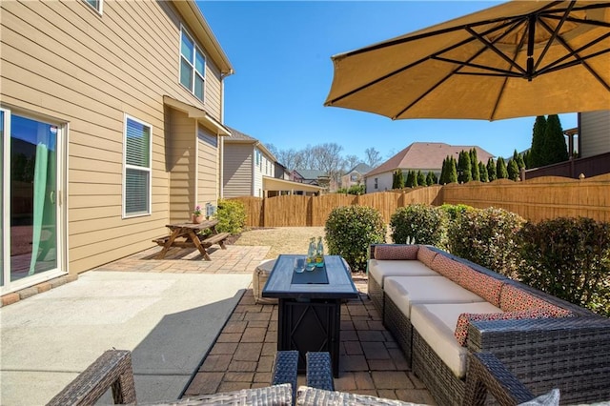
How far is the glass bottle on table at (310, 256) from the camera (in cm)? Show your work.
Opposite edges: (311, 238), (310, 271)
True size ~ 33.8 cm
Size in the image = sqrt((311 - 310)**2 + (271 - 238)**2) = 33 px
Focal length ~ 300 px
Distance = focal length * true size / size in the image = 300 * 33.8 / 33 = 307.3 cm
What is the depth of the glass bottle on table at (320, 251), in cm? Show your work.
Opposite edges: (319, 236), (319, 267)
True size ~ 31.6 cm
Size in the image = 267 - 236 = 31 px
Distance = focal length * true size / size in the image = 300 * 31.6 / 31 = 305.8 cm
